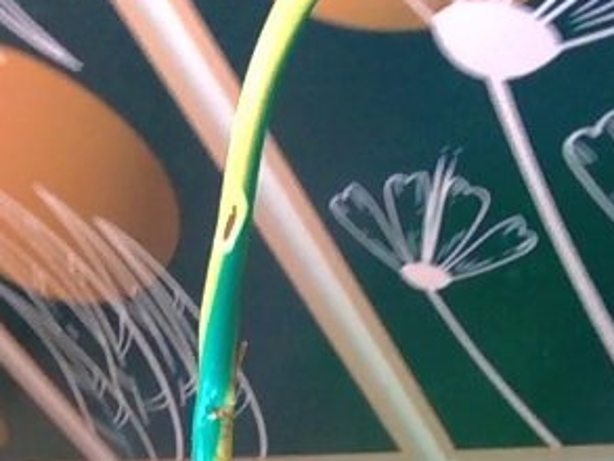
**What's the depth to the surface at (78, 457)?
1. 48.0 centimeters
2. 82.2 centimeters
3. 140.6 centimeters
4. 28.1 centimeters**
2

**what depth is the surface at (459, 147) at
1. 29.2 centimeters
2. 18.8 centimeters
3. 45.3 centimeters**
3

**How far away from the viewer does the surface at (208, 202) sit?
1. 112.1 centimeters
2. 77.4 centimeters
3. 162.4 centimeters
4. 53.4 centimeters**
4

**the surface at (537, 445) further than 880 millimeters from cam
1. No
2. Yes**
1

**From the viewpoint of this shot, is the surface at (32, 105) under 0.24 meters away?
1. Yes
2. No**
2

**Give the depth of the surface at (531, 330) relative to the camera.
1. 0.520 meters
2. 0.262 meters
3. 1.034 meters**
1

